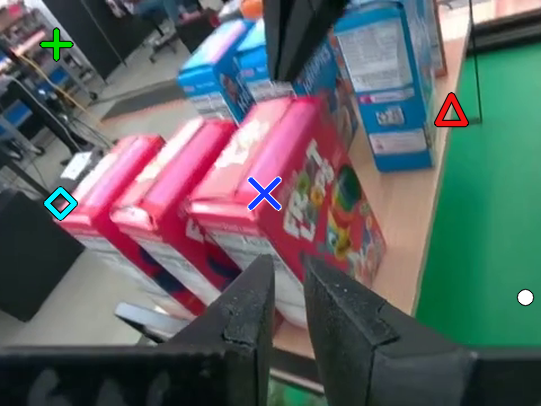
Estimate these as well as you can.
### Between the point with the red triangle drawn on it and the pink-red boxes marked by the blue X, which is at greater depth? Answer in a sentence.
Comparing the point with the red triangle drawn on it with the pink-red boxes marked by the blue X, the object at greater depth is the point with the red triangle drawn on it.

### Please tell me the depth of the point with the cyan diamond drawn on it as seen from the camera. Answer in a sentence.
The camera is separated from the point with the cyan diamond drawn on it by 2.852 meters.

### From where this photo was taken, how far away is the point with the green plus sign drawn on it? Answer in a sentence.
The camera is separated from the point with the green plus sign drawn on it by 4.338 meters.

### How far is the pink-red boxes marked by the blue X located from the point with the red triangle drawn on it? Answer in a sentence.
Straight-line distance, the pink-red boxes marked by the blue X to the point with the red triangle drawn on it: 0.234 meters.

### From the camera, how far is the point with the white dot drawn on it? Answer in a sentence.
Relative to the camera, the point with the white dot drawn on it sits at a depth of 0.323 meters.

